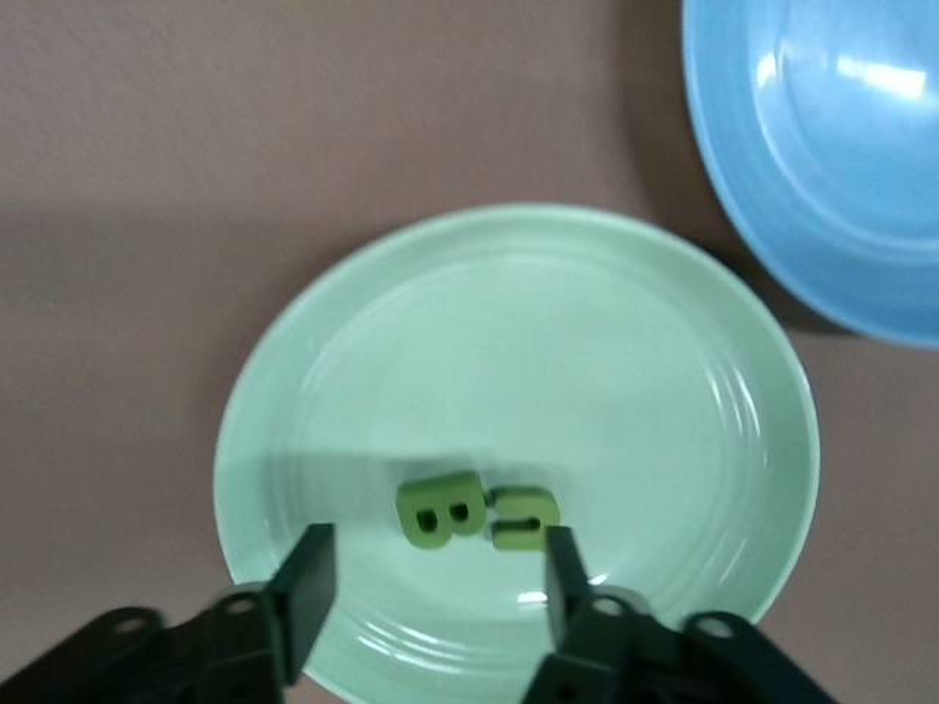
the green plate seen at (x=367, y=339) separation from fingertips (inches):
3.0
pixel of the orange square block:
no orange square block in view
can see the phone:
no
